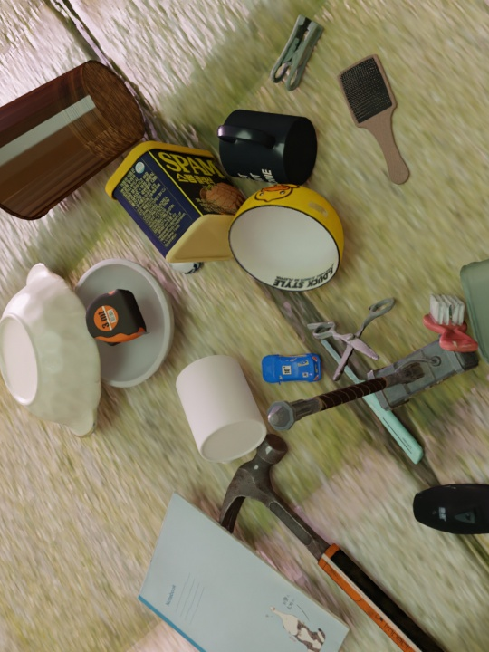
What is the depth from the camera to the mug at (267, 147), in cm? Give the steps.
Edges: (218, 147), (317, 147)
Real span across the view ≈ 10.1 cm
Apparent span = 317 - 218 = 99 px
Focal length ≈ 830 px
Distance from the camera = focal length · real span / apparent span = 830 · 10.1 / 99 = 84.7 cm
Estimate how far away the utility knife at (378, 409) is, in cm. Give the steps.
Edges: (325, 339), (421, 461)
Real span across the view ≈ 16.3 cm
Apparent span = √((421 - 325)² + (461 - 339)²) = 155 px
Distance from the camera = focal length · real span / apparent span = 830 · 16.3 / 155 = 87.3 cm
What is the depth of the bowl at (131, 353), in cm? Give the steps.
Edges: (106, 259), (142, 382)
Real span across the view ≈ 15.1 cm
Apparent span = √((142 - 106)² + (382 - 259)²) = 128 px
Distance from the camera = focal length · real span / apparent span = 830 · 15.1 / 128 = 97.9 cm
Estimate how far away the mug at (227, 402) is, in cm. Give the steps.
Edges: (202, 358), (239, 458)
Real span across the view ≈ 11.8 cm
Apparent span = √((239 - 202)² + (458 - 358)²) = 107 px
Distance from the camera = focal length · real span / apparent span = 830 · 11.8 / 107 = 91.5 cm
